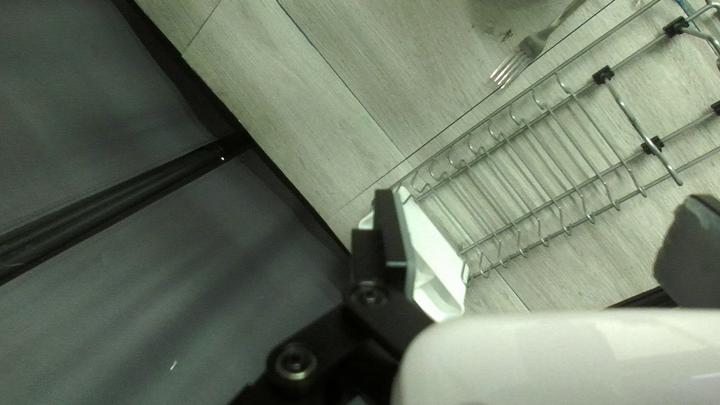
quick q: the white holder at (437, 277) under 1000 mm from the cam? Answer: yes
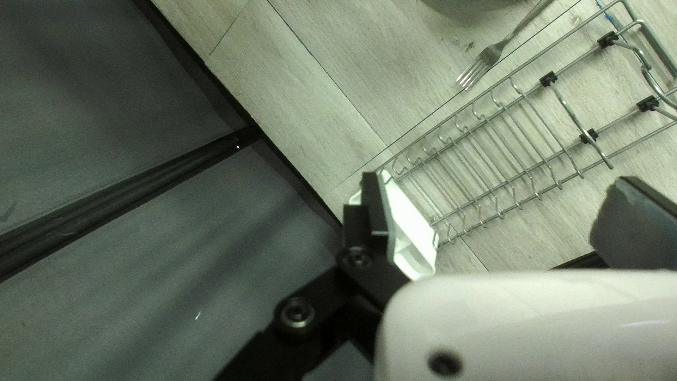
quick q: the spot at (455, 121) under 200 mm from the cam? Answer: no
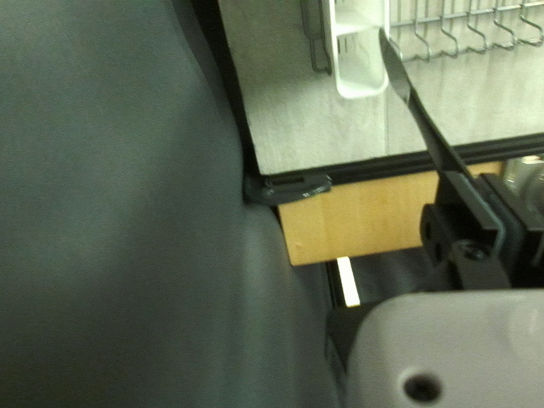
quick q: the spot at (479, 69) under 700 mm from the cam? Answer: yes
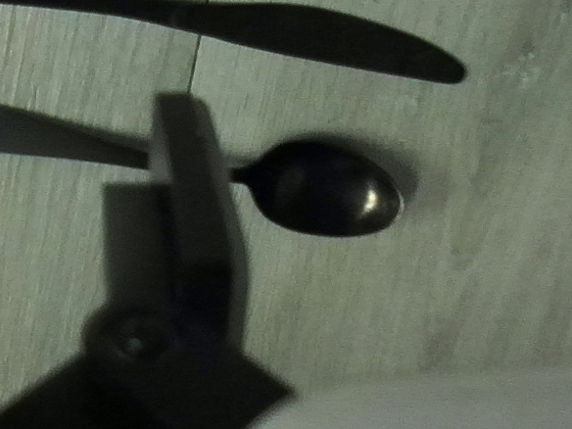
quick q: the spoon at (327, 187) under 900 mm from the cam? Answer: yes
